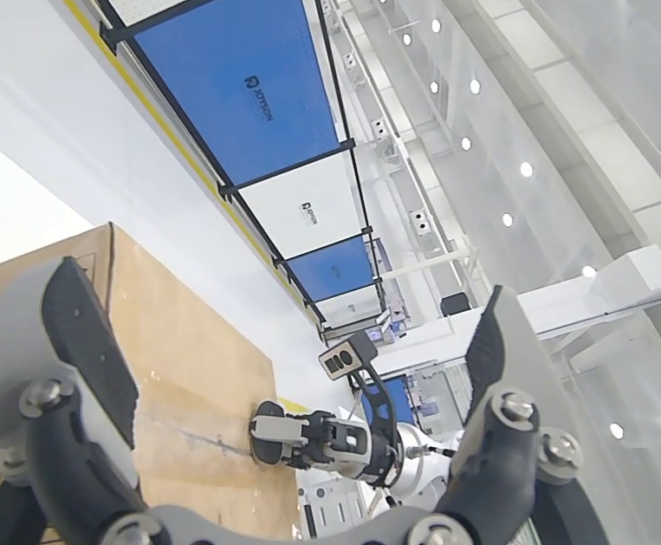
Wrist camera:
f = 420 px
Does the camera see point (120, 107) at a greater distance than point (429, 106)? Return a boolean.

False

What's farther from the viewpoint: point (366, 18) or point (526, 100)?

Point (366, 18)

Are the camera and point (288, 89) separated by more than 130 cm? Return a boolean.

True

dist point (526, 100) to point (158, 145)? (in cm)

982 cm

